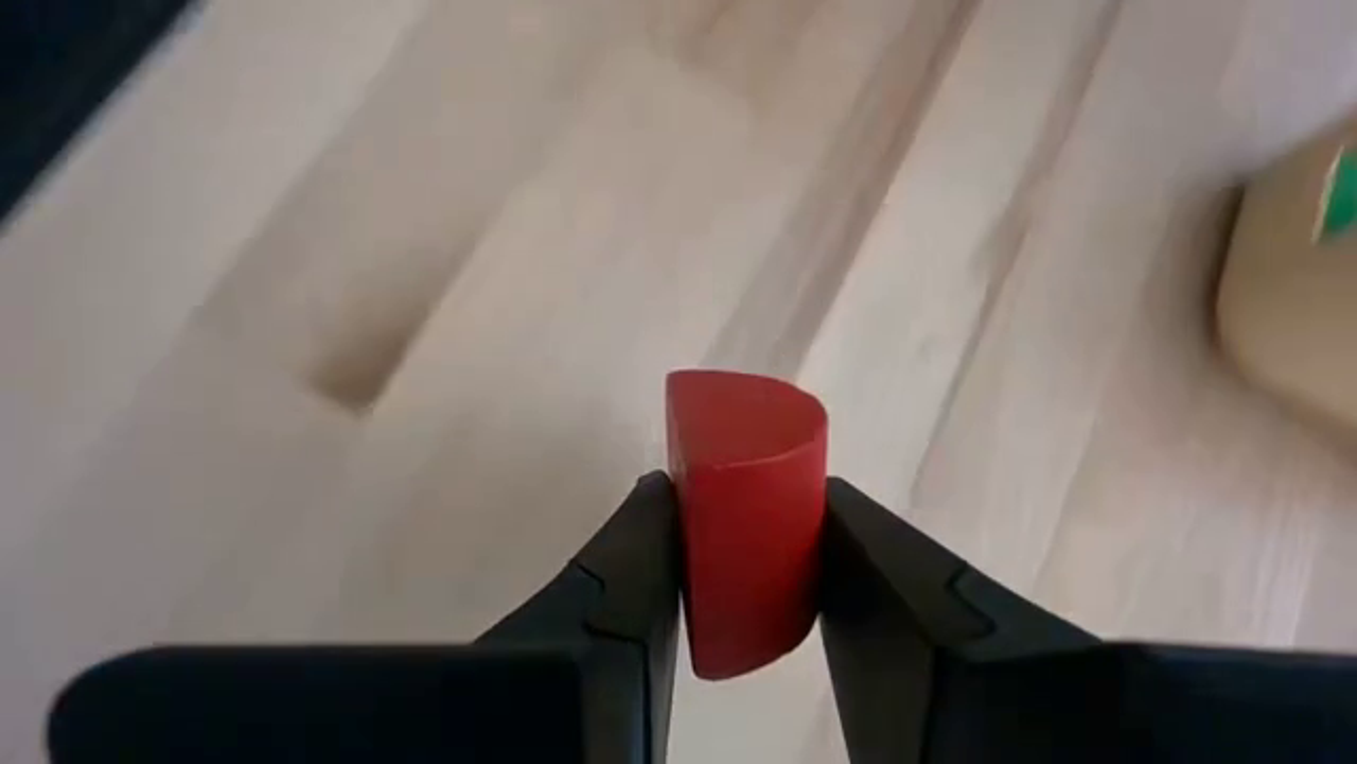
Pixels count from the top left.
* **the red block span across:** 17 mm
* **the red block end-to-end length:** 39 mm
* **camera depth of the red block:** 86 mm
